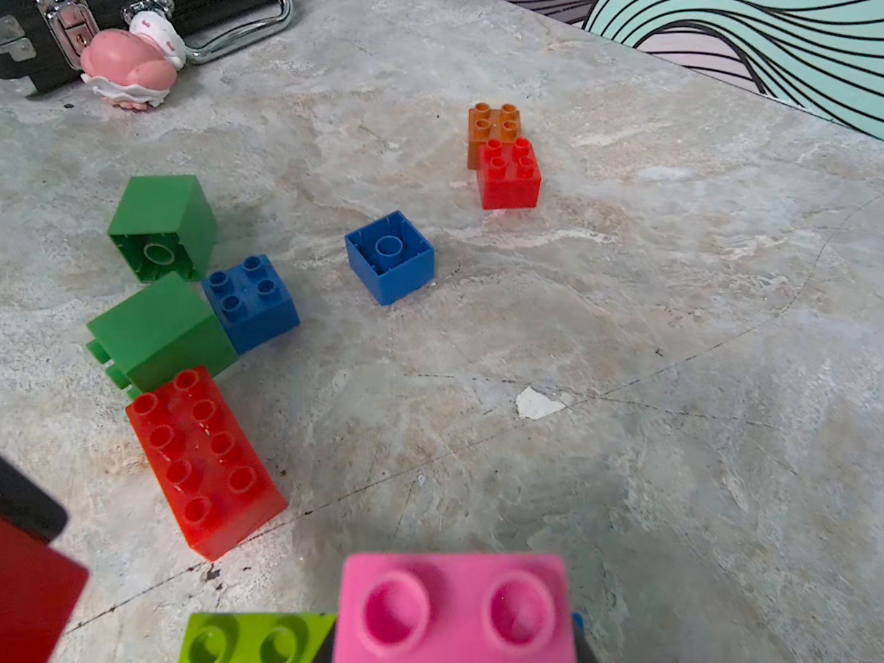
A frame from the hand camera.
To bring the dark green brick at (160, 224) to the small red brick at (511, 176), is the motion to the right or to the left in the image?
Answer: right
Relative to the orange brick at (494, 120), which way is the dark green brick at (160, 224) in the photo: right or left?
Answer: left
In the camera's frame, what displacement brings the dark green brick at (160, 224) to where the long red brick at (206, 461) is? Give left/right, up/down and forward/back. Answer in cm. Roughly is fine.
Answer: right: 5 cm; down: 10 cm; back: 5 cm
